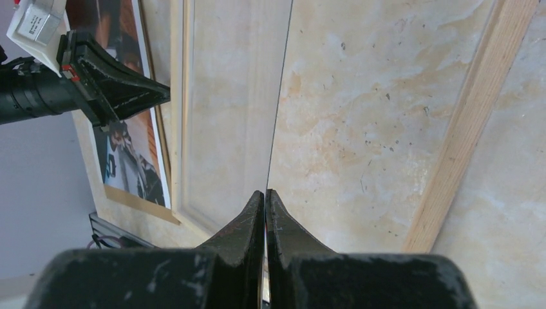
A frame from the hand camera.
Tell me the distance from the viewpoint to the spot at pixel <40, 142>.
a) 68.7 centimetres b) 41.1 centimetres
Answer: a)
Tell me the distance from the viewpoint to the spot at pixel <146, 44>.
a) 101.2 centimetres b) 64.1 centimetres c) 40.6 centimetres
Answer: c)
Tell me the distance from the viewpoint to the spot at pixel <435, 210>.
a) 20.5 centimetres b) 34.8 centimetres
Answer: a)
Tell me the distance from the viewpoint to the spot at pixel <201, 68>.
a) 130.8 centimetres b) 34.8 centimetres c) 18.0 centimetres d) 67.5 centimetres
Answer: b)
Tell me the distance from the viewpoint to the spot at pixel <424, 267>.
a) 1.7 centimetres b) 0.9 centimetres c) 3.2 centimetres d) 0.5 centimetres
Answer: c)
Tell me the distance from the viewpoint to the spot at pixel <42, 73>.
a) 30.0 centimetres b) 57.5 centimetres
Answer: a)
